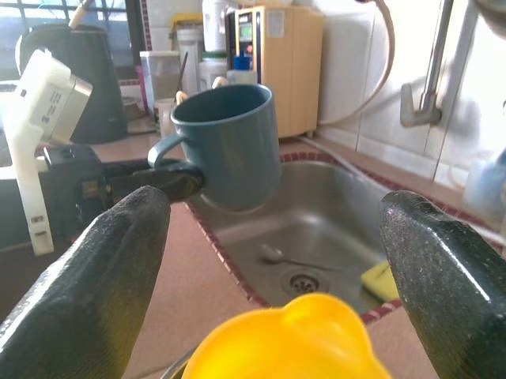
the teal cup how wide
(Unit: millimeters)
101 mm
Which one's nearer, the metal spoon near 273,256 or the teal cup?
the teal cup
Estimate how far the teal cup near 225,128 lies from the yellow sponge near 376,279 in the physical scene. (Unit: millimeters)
420 mm
